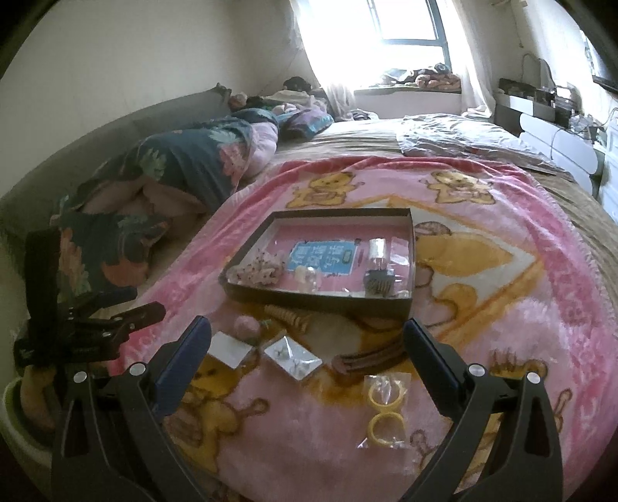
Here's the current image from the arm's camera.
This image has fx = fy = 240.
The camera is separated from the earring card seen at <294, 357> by 258 millimeters.
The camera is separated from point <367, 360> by 243 millimeters.
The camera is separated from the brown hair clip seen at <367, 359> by 244 millimeters.
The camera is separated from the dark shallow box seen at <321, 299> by 307 millimeters.
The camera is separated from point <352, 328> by 294 millimeters.
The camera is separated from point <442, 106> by 2010 millimeters.
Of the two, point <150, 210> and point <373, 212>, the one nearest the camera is point <373, 212>.
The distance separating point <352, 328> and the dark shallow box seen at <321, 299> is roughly 57 millimeters.
